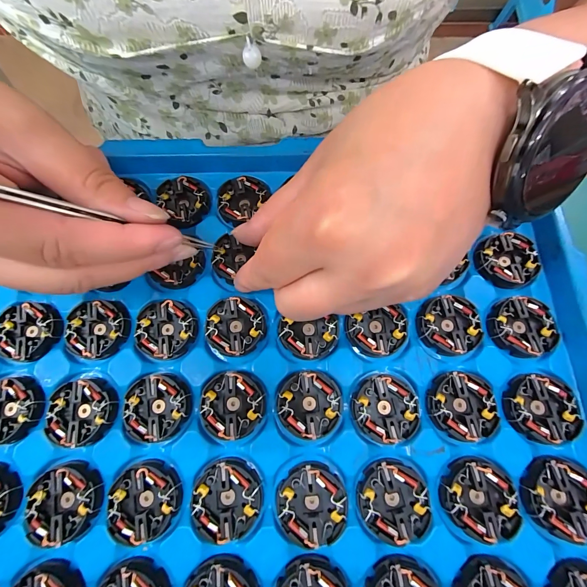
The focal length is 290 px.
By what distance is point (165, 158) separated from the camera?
17.5 centimetres

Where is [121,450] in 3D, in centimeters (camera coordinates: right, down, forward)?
(-8.4, 7.6, 14.1)

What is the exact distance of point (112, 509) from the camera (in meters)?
0.131

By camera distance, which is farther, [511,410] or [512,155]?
[511,410]

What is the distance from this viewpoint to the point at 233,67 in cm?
14.8

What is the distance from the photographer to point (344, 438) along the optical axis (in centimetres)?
14.1

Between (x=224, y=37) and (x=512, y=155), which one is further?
(x=224, y=37)

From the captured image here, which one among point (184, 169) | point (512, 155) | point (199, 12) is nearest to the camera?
point (512, 155)

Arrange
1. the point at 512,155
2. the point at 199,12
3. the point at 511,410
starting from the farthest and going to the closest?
the point at 511,410, the point at 199,12, the point at 512,155

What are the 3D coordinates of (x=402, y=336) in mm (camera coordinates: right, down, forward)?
(57, 22, 152)

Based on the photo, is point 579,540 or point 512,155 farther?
point 579,540

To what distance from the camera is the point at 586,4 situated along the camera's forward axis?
159mm

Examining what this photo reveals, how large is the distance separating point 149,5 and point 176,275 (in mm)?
116

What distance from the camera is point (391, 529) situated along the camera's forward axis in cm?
12.6

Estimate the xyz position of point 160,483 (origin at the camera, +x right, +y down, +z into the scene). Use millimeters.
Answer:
(-61, 88, 133)

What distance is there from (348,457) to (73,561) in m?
0.131

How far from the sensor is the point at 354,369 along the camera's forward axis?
0.492ft

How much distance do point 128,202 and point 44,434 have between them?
123 mm

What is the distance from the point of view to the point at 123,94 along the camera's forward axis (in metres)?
0.186

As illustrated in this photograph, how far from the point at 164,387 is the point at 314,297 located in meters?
0.093

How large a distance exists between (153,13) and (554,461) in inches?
10.39

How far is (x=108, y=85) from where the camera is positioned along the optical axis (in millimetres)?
185

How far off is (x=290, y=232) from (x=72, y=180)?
0.090m
